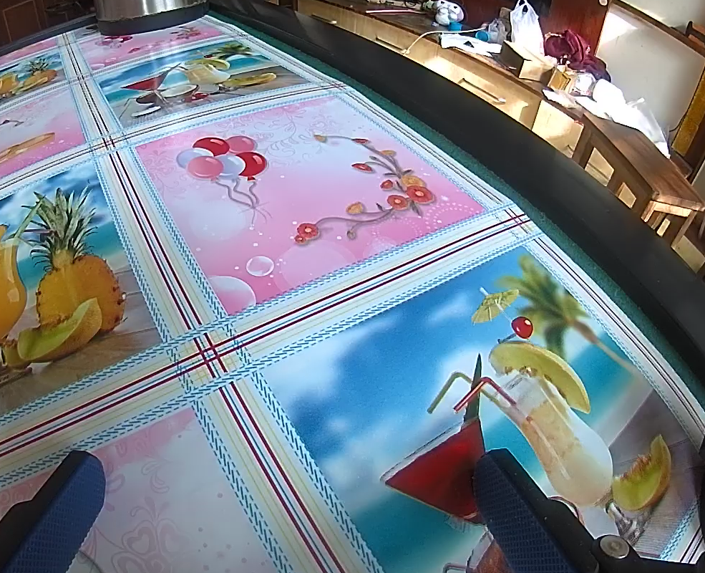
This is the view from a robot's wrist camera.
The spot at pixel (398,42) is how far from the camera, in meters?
Its depth is about 2.044 m.

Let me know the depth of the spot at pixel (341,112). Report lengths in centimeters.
Roughly 25.0 cm.

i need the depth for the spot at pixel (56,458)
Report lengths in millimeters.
Roughly 99 mm from the viewpoint.

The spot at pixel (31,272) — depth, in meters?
It's about 0.144 m away.

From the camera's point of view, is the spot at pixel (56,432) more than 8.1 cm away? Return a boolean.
true

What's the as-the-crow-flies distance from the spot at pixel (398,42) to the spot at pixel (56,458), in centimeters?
Just about 237.6 cm.

